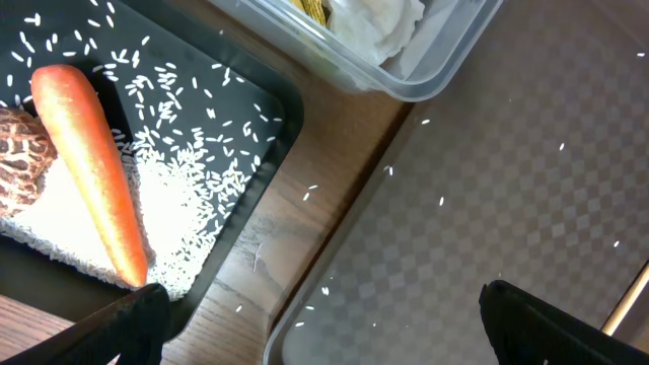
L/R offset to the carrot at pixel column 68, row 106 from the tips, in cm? 14.6cm left, roughly.
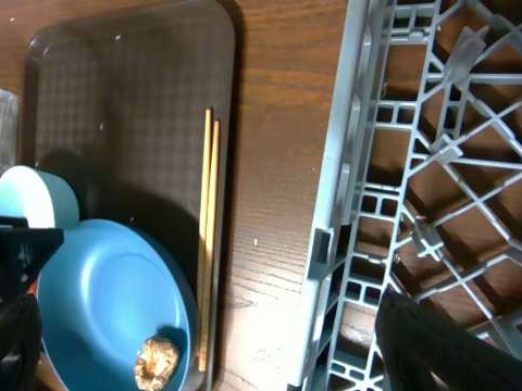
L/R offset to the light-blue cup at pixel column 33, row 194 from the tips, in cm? 22.6cm left, roughly.
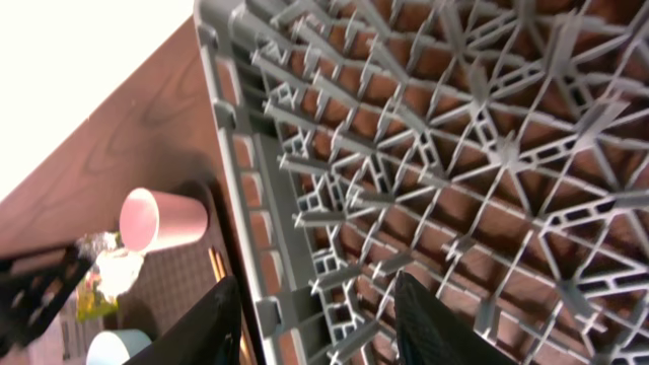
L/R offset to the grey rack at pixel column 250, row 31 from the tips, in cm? 8.7cm left, roughly.
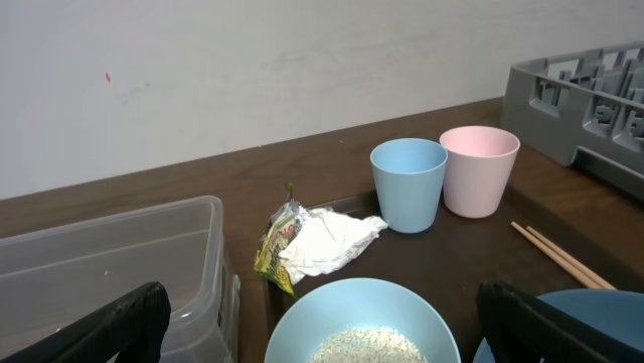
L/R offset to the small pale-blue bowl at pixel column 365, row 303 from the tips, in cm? 3.2cm right, roughly.
